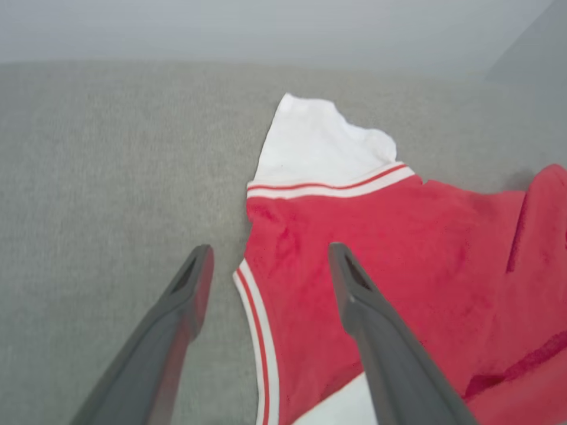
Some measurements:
camera to the garment @ column 430, row 277 distance pls
Tell me briefly. 0.241 meters from the camera.
hey which is further back, pixel column 517, row 226 or pixel column 263, row 336
Tell me briefly. Pixel column 517, row 226 is the farther one.
what is distance of pixel column 490, row 361 to the camera
Tell me briefly. Its depth is about 0.223 meters.
Give me the depth of pixel column 299, row 45. Tell me briefly. The camera is 0.510 meters from pixel column 299, row 45.
Need to know how much deeper pixel column 169, row 152 is than pixel column 306, row 335. Tell me briefly. That's about 0.052 meters.
How far is the garment @ column 430, row 277 from pixel column 490, row 361? Tell me briefly. That's roughly 0.074 meters.
Pixel column 374, row 96: more than 0.7 meters from the lens or not? no
